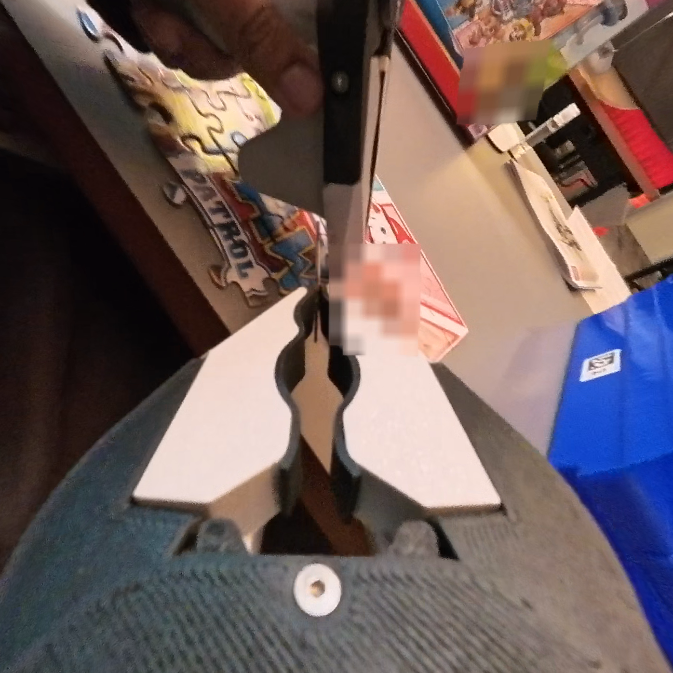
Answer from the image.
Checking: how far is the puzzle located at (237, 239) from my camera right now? 7 inches
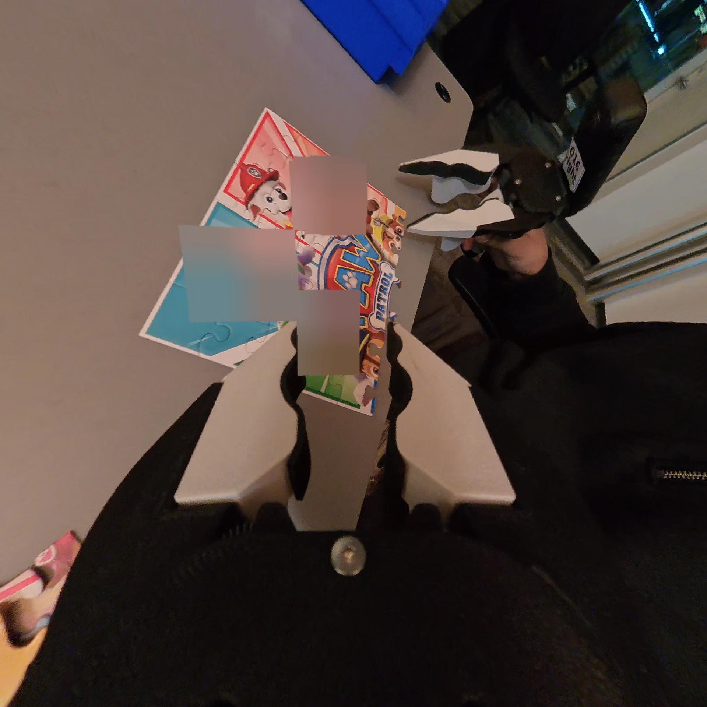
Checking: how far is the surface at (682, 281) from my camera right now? 85 inches
